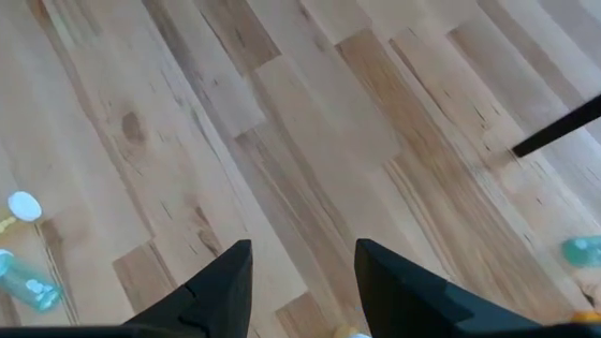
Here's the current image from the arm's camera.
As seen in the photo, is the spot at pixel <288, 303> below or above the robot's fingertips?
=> In the photo, the spot at pixel <288, 303> is below the robot's fingertips.
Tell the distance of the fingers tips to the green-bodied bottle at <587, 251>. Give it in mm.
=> 282 mm in a straight line.
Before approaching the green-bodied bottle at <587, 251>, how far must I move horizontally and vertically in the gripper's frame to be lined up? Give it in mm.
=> Move the gripper 231 mm to the right and 81 mm down.
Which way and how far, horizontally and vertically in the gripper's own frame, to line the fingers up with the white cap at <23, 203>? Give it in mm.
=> In the gripper frame, pointing the fingers straight at the white cap at <23, 203> calls for a shift of 223 mm to the left and 54 mm down.
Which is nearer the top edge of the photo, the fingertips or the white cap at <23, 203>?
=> The white cap at <23, 203> is nearer the top of the photo than the fingertips.
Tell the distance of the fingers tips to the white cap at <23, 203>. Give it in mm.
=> 286 mm in a straight line.
